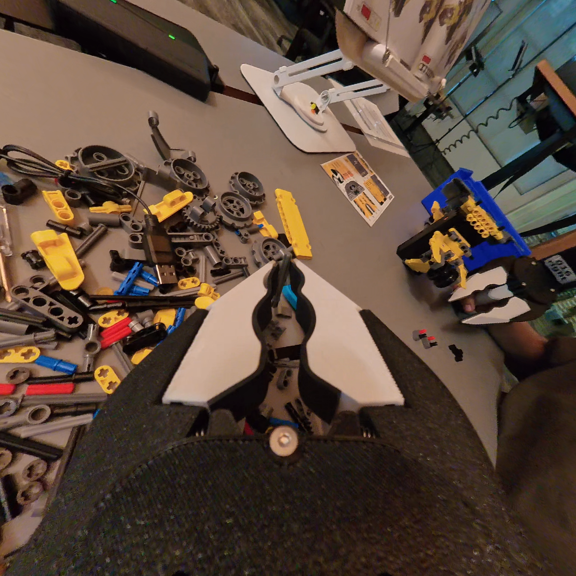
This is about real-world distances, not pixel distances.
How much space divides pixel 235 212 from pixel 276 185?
0.331 ft

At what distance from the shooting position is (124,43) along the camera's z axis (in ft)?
0.720

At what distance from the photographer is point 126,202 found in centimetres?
16.9

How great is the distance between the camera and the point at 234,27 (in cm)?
221.5

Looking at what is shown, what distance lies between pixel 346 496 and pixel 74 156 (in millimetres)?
225

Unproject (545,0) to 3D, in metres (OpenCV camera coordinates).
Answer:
(4.453, -4.966, 4.178)

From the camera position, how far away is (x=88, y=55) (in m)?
0.211

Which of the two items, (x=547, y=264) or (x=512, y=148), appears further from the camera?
(x=512, y=148)

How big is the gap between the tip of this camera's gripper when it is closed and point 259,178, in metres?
0.172

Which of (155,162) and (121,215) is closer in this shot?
(121,215)

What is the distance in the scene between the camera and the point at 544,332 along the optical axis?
3891mm

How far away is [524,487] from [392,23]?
51.6 cm

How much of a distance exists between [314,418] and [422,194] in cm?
69.9

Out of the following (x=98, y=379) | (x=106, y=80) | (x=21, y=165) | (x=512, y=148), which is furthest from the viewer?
(x=512, y=148)

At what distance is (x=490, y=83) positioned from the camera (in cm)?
475.6

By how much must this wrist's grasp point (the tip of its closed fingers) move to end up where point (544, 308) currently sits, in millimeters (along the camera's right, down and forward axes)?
(361, 43, 188)

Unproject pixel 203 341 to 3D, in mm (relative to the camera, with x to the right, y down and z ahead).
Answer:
(-28, 18, 81)

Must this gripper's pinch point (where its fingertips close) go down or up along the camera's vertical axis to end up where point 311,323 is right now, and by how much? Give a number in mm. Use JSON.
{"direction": "down", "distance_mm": 28}

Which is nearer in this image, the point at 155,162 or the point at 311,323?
the point at 311,323

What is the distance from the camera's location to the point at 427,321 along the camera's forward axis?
36.8 cm

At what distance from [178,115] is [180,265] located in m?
0.179

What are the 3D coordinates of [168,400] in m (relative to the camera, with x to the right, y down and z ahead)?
(-0.032, 0.030, 0.064)

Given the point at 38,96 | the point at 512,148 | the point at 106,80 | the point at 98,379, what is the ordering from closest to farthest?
the point at 98,379, the point at 38,96, the point at 106,80, the point at 512,148

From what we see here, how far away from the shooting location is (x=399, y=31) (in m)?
0.262

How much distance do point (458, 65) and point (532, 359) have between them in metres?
6.942

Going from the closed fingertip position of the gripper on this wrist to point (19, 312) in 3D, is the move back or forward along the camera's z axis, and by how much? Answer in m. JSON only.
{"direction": "back", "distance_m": 0.035}

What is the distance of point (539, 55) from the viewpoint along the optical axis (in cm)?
439.2
